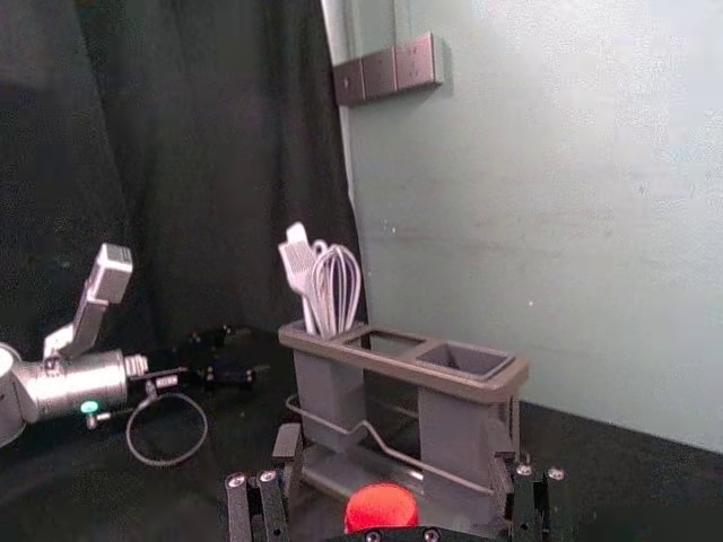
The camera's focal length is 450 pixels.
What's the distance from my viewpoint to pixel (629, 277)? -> About 740 mm.
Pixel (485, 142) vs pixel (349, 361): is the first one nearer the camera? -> No.
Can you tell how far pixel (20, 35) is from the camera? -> It's roughly 685 mm from the lens.
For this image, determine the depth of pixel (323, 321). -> About 433 mm.
